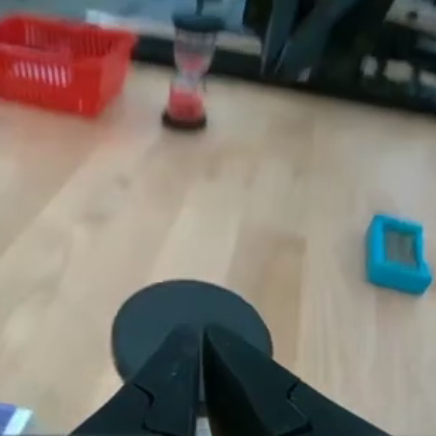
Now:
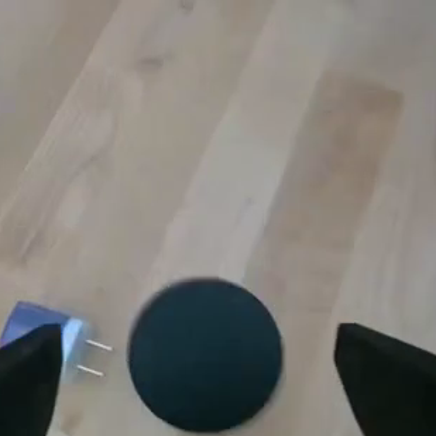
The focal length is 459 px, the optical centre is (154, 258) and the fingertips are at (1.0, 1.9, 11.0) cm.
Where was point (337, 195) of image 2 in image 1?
[271, 308]
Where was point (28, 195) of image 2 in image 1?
out of view
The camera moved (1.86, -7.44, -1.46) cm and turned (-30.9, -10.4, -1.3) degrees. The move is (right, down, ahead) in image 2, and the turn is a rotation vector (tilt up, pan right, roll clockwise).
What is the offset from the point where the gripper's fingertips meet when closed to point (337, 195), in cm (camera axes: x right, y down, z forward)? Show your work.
In image 1: (271, 308)
Lens distortion: small
Corrected for the turn = (271, 308) rotated by (30.9, 10.4, 1.3) degrees = (385, 45)
Parallax in y = 45 − 195 = -150 px
Pixels from centre = 45 − 258 = -213 px
Depth = (focal length × move down − pixels from centre × move ahead) / parallax = (459 × (-7.44) − (-213) × (-1.46)) / (-150) = (-3414.96 − 310.98) / (-150) = -3725.94 / (-150) = 24.8 cm
Right of the camera = (x − centre x) × depth / focal length = (337 − 154) × 24.8 / 459 = 9.9 cm
Down from the camera = (y − centre y) × depth / focal length = (195 − 258) × 24.8 / 459 = -3.4 cm
From the fingertips = (right, down, depth) − fingertips = (9.9, -3.4, 24.8) − (1.0, 1.9, 11.0) = (8.9, -5.3, 13.8) cm
Between the fingers? no
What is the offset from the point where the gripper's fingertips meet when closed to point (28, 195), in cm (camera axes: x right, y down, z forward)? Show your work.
In image 1: out of view, so can't triangulate
Estimated depth ≈ 26.4 cm
Right of the camera = (x − centre x) × depth / focal length = (28 − 154) × 26.4 / 459 = -7.2 cm
Down from the camera = (y − centre y) × depth / focal length = (195 − 258) × 26.4 / 459 = -3.6 cm
From the fingertips = (right, down, depth) − fingertips = (-7.2, -3.6, 26.4) − (1.0, 1.9, 11.0) = (-8.2, -5.5, 15.4) cm
Between the fingers? no
